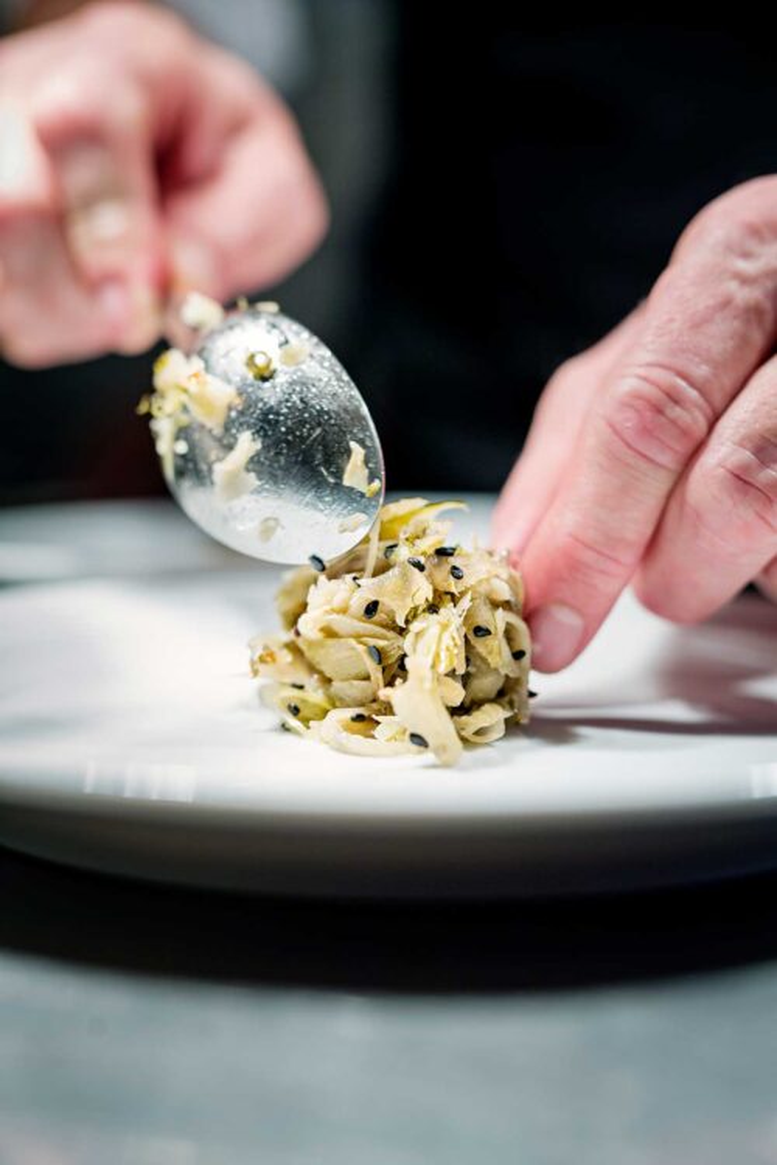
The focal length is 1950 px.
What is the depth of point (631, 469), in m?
0.370
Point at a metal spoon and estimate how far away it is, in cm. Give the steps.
Pixel: (285, 443)
Endpoints: (260, 306), (297, 561)
Span in the image = sqrt((297 - 260)**2 + (561 - 306)**2) = 258 px
Actual span ~ 4.8 cm
Distance from the camera = focal length * actual span / span in the image = 1950 * 4.8 / 258 = 36.3 cm
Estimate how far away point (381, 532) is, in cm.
37.1
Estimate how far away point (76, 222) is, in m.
0.517
